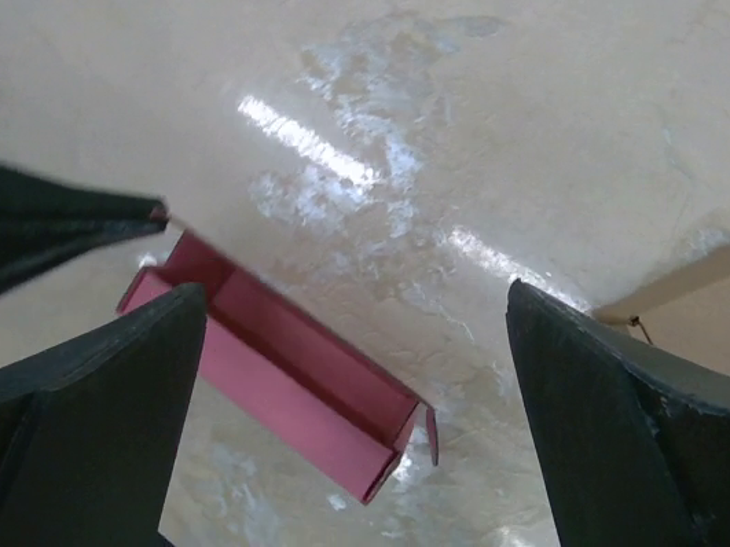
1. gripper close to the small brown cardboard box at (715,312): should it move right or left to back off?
Left.
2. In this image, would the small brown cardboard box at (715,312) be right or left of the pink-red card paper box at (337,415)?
Right.
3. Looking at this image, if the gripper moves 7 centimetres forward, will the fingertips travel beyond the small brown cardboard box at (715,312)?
Yes.
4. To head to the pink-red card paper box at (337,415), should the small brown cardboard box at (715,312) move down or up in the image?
Down.
